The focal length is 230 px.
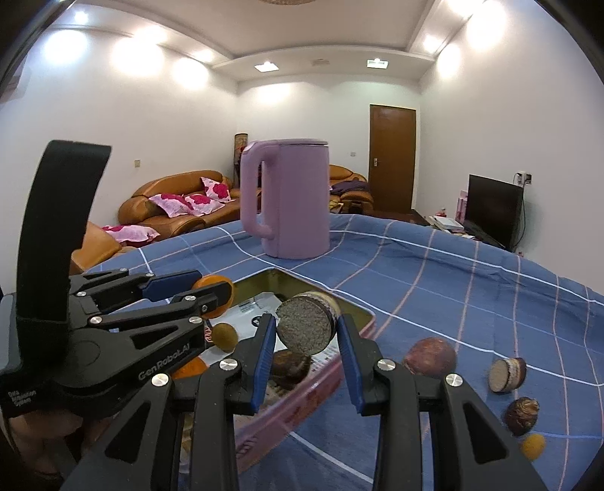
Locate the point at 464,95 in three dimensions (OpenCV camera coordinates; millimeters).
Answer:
(1755, -1799, 1585)

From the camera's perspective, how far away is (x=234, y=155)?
4.087m

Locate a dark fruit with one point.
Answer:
(523,416)

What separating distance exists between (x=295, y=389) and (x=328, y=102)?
4.584m

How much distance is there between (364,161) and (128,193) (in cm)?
378.2

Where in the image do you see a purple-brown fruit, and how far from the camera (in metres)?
(430, 357), 0.152 metres

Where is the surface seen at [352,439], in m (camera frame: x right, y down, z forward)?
(0.035, 0.131, 0.130)

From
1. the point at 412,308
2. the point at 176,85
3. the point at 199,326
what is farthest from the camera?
the point at 176,85

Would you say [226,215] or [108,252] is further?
[226,215]

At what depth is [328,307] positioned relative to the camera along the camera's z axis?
0.380ft

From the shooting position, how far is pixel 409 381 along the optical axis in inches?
2.61

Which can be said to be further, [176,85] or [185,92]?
[185,92]

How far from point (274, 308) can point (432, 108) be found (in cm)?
399.0

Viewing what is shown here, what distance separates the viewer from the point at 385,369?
0.241 feet

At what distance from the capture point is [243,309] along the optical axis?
10.54 inches

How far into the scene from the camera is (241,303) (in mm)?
271

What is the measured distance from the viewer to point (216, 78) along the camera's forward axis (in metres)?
2.993

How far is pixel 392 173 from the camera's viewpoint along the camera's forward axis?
12.715ft

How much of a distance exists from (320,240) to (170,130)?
126.83 inches
